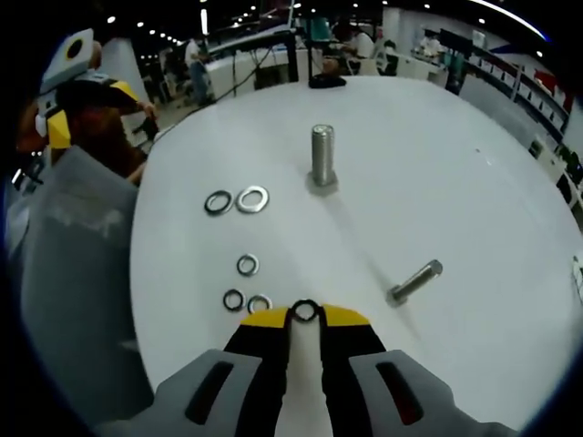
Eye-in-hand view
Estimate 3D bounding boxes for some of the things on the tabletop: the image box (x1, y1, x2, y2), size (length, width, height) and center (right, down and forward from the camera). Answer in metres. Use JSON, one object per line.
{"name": "silver metal bolt", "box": [388, 259, 443, 305], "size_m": [0.012, 0.010, 0.061], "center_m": [0.075, 0.043, 0.099]}

